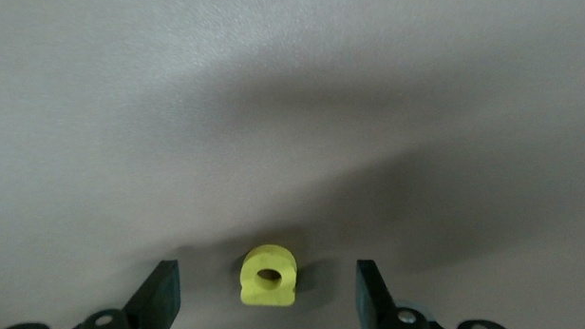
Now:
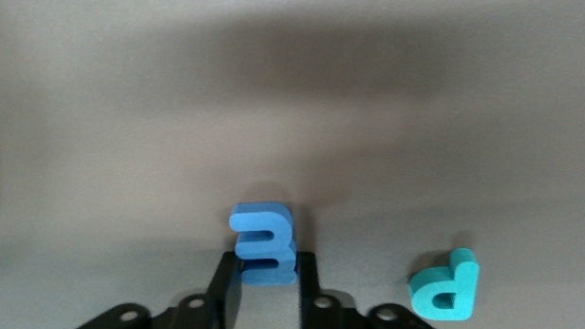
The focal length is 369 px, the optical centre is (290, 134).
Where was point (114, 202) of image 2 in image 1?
out of view
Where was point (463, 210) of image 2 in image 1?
out of view
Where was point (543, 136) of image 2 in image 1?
out of view
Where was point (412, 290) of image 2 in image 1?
out of view
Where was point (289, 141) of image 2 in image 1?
out of view
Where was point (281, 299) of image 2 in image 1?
out of view
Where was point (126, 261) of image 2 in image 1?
out of view
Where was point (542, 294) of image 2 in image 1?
out of view
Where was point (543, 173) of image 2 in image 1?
out of view
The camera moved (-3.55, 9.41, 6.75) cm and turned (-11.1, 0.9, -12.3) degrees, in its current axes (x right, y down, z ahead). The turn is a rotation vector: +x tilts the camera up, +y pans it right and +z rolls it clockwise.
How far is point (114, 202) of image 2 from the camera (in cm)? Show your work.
In image 1: out of view, so can't triangulate
Depth by eye ≈ 15.2 cm
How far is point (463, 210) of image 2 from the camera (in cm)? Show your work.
In image 1: out of view, so can't triangulate
Depth by eye ≈ 14.5 cm
